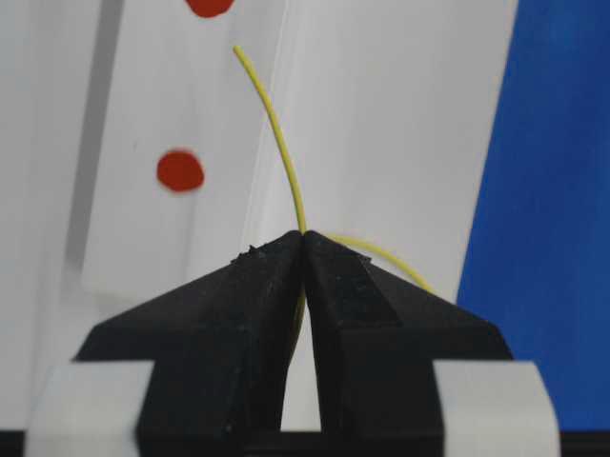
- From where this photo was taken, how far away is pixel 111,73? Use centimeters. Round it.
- approximately 23 cm
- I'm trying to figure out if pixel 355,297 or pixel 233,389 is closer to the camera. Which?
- pixel 233,389
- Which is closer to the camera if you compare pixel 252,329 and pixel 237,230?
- pixel 252,329
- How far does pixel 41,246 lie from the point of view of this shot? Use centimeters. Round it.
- approximately 24 cm
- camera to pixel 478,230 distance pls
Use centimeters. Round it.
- approximately 26 cm
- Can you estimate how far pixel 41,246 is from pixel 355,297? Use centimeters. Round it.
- approximately 18 cm
